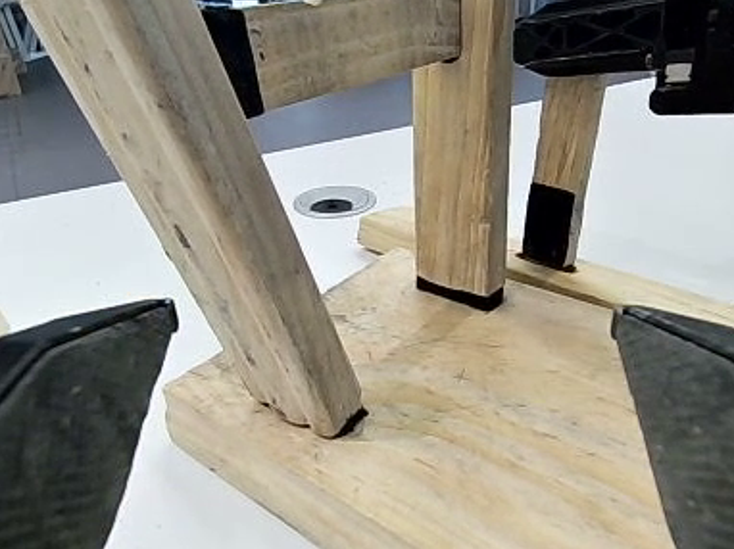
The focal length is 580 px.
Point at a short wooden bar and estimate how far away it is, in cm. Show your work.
Location: (563, 154)
Opposite edges: (535, 165), (588, 174)
Size in pixels = √((588 - 535)² + (174 - 165)²) = 54 px
True size ≈ 2.4 cm
Distance = focal length · true size / size in pixels = 580 · 2.4 / 54 = 25.8 cm
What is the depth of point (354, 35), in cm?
16.7
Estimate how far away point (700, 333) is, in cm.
7.7
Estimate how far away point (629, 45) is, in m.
0.222
